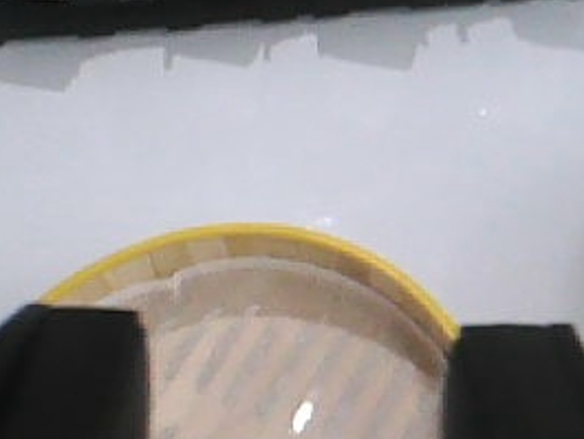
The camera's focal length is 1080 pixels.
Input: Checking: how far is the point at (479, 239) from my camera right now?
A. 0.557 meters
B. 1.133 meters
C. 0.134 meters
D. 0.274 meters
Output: A.
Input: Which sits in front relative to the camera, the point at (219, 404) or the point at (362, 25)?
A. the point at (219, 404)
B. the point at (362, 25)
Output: A.
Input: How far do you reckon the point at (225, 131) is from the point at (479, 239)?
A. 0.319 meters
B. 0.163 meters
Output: B.
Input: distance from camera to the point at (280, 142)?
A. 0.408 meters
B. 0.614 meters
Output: B.
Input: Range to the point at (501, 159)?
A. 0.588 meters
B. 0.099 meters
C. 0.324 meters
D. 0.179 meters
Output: A.
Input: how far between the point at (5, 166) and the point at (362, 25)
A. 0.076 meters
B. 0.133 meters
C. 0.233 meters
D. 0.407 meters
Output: C.
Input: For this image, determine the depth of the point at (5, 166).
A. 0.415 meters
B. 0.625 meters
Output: B.
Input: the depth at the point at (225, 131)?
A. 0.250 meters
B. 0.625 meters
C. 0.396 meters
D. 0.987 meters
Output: B.
